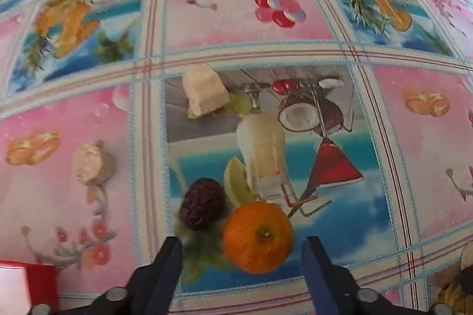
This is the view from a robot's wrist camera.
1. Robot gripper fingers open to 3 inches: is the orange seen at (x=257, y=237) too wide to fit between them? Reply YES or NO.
NO
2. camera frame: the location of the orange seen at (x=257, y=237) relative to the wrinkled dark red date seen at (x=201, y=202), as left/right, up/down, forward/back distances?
1.0 inches right, 0.5 inches down, 0.7 inches back
